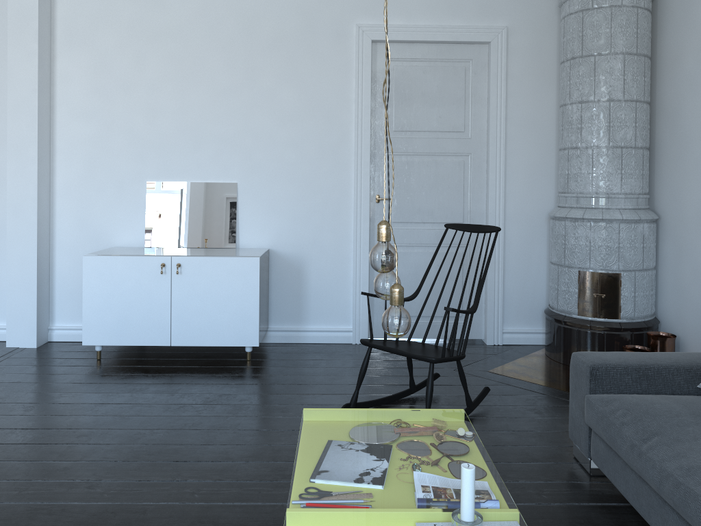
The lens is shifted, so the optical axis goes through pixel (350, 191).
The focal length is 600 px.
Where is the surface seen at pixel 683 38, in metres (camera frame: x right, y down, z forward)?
(2.17, -1.00, 3.93)

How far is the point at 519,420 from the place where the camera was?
10.5ft

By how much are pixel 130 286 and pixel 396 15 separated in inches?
110

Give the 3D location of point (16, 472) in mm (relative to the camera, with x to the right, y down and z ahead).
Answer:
(-1416, 1193, 2558)

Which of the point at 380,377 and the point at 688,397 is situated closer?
the point at 688,397

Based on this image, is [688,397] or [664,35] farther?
[664,35]

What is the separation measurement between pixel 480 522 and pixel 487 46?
3913mm

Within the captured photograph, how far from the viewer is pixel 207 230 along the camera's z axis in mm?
4627

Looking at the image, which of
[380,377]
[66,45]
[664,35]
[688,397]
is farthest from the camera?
[66,45]

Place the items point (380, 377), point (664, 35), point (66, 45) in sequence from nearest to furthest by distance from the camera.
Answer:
1. point (380, 377)
2. point (664, 35)
3. point (66, 45)

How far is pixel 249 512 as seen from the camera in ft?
7.43

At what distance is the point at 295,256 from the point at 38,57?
94.8 inches

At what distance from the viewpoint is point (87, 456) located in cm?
271

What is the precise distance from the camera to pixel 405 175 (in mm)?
4741

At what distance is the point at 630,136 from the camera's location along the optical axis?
407 centimetres

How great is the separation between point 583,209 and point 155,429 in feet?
9.86

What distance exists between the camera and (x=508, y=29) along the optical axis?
15.4 feet

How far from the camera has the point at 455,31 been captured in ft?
15.3

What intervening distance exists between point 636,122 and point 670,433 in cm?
249

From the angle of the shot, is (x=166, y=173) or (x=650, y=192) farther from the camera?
(x=166, y=173)

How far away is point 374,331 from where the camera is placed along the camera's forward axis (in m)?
4.75

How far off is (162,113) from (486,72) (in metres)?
2.54

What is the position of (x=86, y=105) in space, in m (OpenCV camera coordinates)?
(-2.03, -0.66, 4.64)
